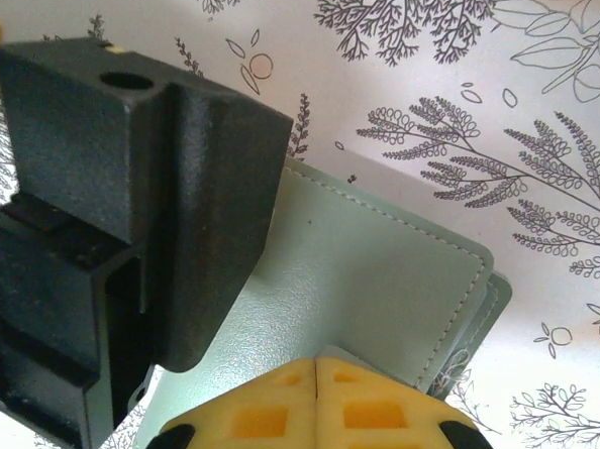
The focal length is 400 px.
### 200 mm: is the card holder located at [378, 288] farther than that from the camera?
no

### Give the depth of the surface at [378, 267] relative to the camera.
108 mm

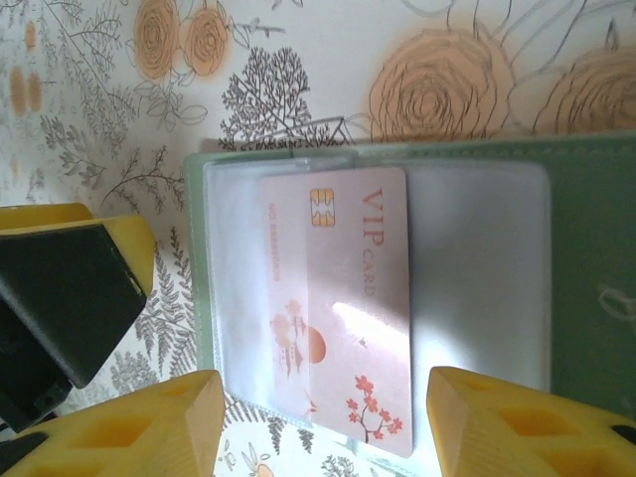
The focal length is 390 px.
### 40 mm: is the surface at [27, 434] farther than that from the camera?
yes

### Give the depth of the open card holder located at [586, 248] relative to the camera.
84 mm

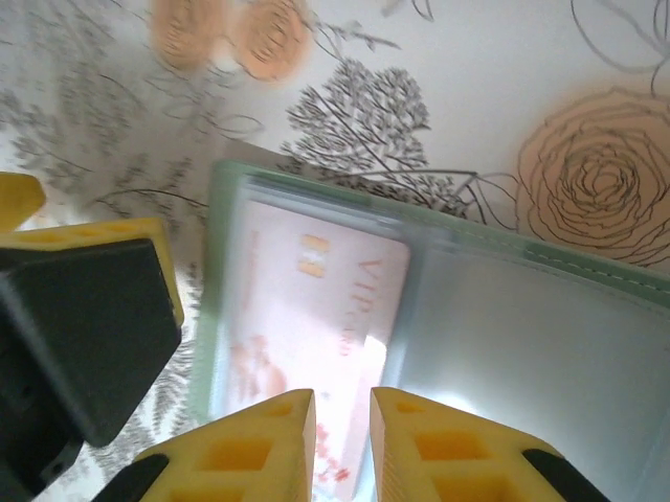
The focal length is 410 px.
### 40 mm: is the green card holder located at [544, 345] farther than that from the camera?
yes

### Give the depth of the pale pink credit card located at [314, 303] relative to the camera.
134 mm

